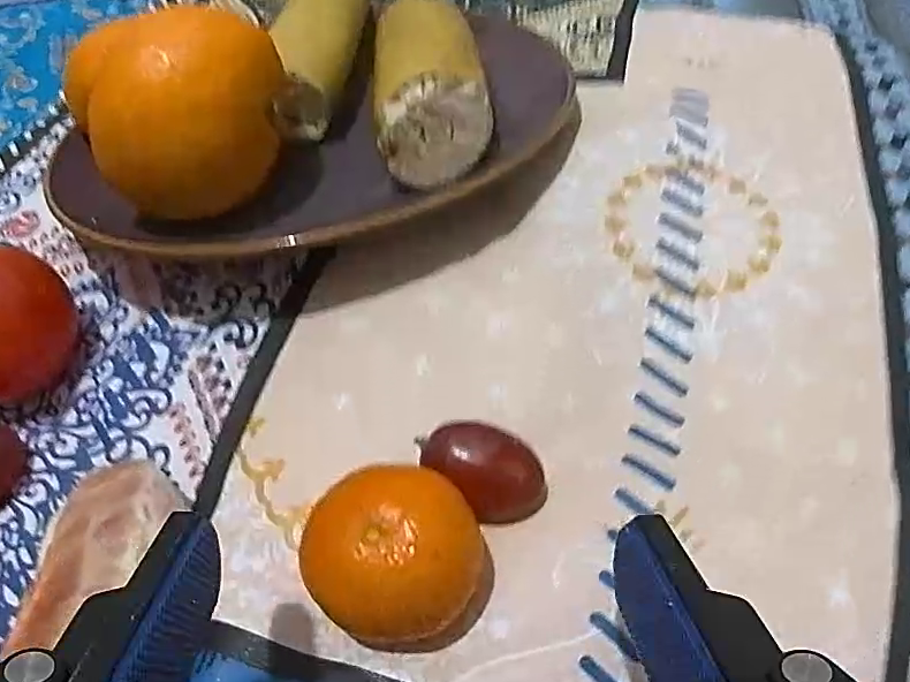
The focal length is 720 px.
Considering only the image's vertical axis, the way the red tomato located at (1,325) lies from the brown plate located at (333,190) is down.
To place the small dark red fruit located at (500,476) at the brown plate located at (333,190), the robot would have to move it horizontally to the left in the image.
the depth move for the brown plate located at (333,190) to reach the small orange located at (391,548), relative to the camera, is closer
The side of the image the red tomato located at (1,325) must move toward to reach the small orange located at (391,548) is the right.
